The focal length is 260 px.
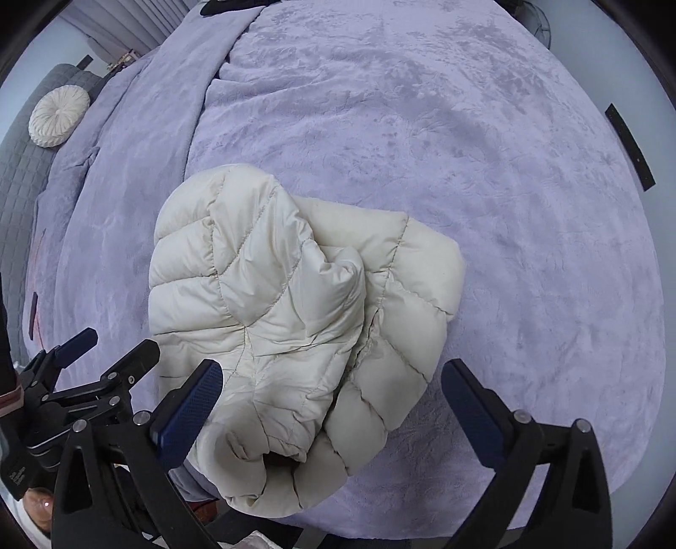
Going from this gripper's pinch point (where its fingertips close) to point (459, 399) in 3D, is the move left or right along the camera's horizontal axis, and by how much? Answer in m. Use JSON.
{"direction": "right", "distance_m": 0.049}

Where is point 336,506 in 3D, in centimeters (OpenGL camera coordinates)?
(0.5, -26.4, -23.2)

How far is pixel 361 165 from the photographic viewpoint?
0.289 metres

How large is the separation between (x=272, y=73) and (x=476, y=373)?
58.6 centimetres

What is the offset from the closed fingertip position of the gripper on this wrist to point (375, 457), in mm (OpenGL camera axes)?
(46, -147, -107)

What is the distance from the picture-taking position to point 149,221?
353mm

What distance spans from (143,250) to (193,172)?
0.152m

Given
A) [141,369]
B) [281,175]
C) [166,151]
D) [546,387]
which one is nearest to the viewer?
[141,369]

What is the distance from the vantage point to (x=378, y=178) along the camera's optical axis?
28.1cm

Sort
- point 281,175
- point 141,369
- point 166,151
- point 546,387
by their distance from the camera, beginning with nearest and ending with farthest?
point 141,369, point 546,387, point 281,175, point 166,151

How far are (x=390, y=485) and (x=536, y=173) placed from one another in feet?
1.406

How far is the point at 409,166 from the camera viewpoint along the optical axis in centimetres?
27.8

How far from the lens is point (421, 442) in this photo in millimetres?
231

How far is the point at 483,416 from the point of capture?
0.068m

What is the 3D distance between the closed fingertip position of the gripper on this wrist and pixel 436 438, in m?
0.194

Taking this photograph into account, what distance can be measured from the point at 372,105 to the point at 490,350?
35.0cm

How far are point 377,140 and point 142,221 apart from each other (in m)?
0.402

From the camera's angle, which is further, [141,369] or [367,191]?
[367,191]

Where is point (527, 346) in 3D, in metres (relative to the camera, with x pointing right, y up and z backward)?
(0.213, -0.065, -0.221)

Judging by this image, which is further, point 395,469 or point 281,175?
point 281,175

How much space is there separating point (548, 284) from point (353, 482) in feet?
1.041

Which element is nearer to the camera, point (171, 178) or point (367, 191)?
point (367, 191)

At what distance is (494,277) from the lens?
9.69 inches

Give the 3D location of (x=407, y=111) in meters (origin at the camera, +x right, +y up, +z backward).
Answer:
(0.104, 0.244, -0.290)

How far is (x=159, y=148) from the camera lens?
385 millimetres

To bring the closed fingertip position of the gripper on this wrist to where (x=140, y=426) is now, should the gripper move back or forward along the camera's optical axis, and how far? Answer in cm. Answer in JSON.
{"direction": "back", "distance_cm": 7.3}

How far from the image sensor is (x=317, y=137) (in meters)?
0.304
